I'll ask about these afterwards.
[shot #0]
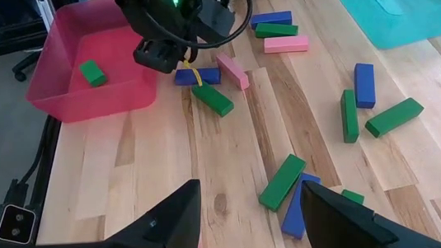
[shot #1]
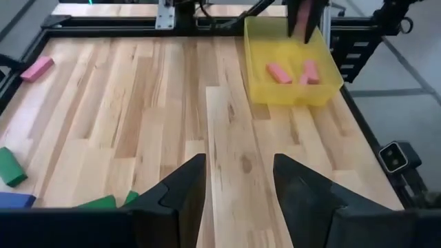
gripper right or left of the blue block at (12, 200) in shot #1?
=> right
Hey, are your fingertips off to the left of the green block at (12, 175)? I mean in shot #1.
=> no
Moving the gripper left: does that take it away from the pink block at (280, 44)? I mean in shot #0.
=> yes
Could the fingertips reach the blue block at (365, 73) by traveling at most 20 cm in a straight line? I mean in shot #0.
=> no
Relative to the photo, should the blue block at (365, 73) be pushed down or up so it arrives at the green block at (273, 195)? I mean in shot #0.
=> down
